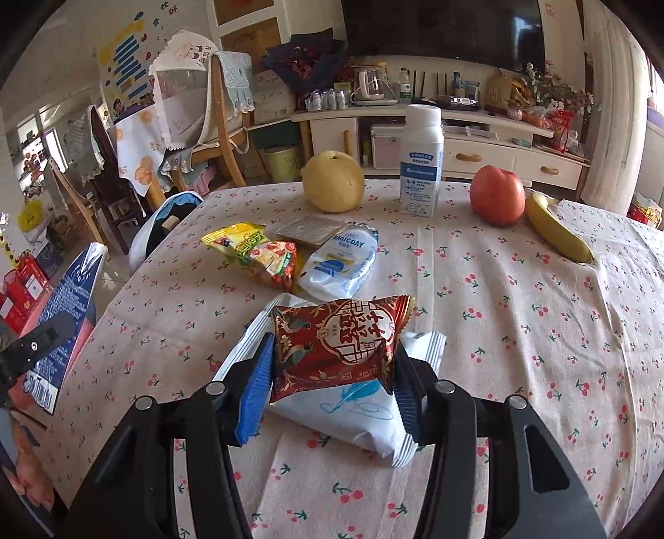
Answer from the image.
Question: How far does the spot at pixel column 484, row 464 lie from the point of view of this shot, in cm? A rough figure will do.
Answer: Close to 11 centimeters.

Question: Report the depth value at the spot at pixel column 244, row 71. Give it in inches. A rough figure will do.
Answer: Its depth is about 38 inches.

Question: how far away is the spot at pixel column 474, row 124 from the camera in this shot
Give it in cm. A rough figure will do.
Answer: Depth: 104 centimeters.

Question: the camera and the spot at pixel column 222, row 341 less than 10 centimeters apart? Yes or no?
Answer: No

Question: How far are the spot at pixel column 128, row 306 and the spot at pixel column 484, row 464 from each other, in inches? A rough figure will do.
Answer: Around 15 inches.

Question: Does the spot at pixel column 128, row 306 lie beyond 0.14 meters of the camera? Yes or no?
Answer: Yes

